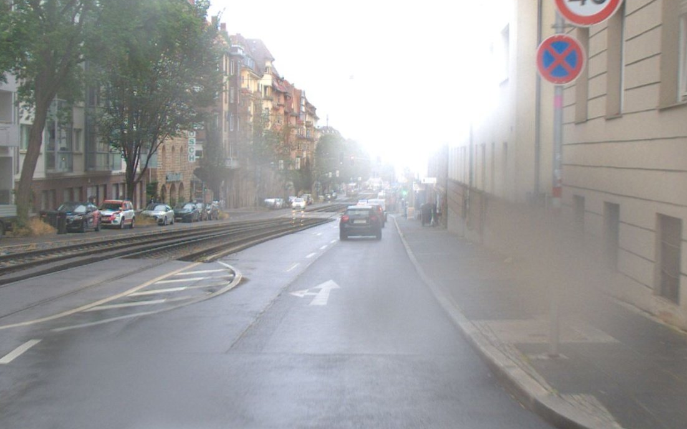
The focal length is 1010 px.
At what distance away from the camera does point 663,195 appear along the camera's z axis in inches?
463

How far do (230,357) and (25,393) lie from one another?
2.11m

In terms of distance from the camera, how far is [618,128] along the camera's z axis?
14.2 m

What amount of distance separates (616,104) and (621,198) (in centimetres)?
161

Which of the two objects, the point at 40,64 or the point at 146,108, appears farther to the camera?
the point at 146,108

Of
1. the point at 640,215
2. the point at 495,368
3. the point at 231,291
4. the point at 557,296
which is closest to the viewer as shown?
the point at 495,368

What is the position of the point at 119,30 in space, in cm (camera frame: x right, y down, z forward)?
(-920, -721, 4096)

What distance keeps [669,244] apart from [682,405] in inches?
214

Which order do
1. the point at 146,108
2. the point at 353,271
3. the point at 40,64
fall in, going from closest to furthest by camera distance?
the point at 353,271, the point at 40,64, the point at 146,108

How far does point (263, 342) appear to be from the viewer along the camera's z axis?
10287mm

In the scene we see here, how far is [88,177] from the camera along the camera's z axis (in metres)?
65.8

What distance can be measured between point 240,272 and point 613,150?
864 centimetres

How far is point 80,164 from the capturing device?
6379 cm

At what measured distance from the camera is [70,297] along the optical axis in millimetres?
14496

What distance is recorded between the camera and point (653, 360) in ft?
27.5

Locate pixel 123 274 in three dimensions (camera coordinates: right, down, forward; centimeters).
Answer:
(-407, 107, 1859)

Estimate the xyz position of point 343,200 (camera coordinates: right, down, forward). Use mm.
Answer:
(-26, -554, 42568)

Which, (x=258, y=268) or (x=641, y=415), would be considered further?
(x=258, y=268)

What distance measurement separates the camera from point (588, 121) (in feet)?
53.6

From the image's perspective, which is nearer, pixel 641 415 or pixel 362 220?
pixel 641 415

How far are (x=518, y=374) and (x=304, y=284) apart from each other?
31.7 feet

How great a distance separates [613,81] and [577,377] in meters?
7.92

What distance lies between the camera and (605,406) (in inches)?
263
